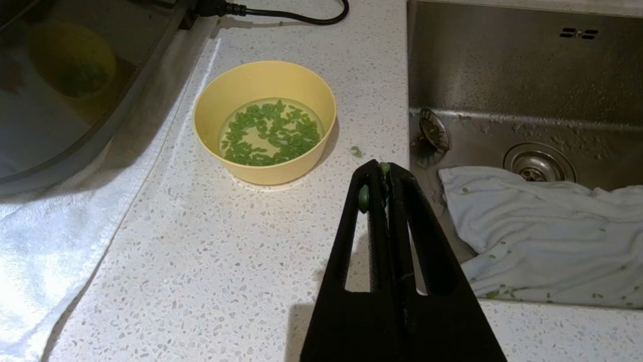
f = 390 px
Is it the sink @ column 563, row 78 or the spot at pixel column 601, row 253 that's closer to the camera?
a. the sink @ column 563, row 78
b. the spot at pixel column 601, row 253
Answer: b.
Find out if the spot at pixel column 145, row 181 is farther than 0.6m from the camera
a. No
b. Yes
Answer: a.
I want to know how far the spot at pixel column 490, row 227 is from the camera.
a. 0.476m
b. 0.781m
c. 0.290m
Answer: a.
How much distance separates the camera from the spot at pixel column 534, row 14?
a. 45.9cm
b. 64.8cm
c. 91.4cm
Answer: a.
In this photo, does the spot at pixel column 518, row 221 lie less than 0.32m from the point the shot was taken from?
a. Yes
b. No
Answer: b.
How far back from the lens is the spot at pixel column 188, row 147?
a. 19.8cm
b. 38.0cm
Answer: b.
